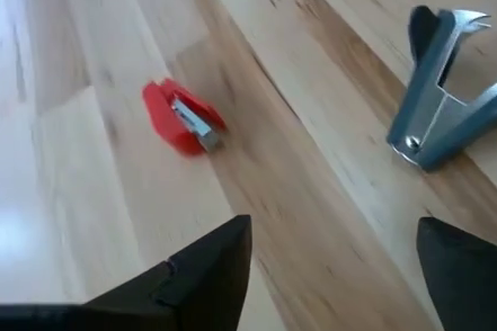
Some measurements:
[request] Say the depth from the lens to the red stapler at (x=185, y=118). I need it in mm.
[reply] 159mm
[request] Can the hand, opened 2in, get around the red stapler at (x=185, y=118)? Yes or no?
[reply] Yes
